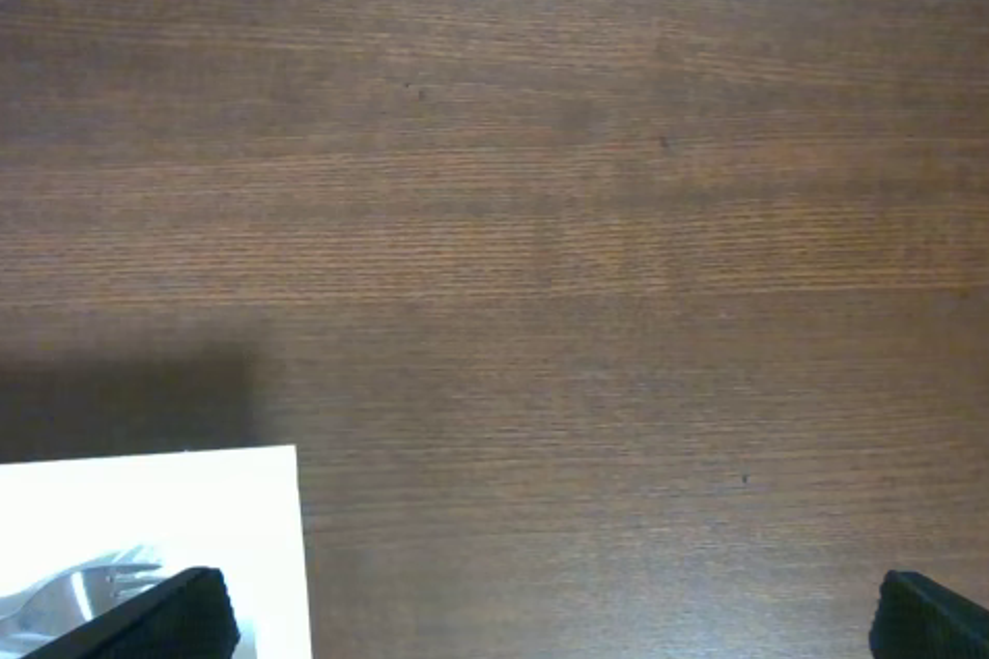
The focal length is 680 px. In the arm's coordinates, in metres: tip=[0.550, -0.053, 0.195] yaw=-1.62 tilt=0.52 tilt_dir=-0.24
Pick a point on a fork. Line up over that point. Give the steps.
Fork: pixel (19, 620)
Where the gripper would land: (496, 471)
Gap right in the picture ≈ -0.190 m
Gap up in the picture ≈ -0.059 m
Picture right, in the arm's axes = (cos(yaw), sin(yaw)) = (cos(-1.62), sin(-1.62)) = (-0.049, -0.999)
Picture up, in the arm's axes = (-sin(yaw), cos(yaw)) = (0.999, -0.049)
Move = gap right × picture right + gap up × picture up = -0.190 × (-0.049, -0.999) + (-0.059) × (0.999, -0.049) = (-0.050, 0.193) m
Target = tip + move = (0.550, -0.053) + (-0.050, 0.193) = (0.500, 0.140) m
Distance to move = √((-0.050)² + 0.193²) = 0.199 m
Lined up already (within 0.02 m)? 0.199 ≥ 0.02, so no
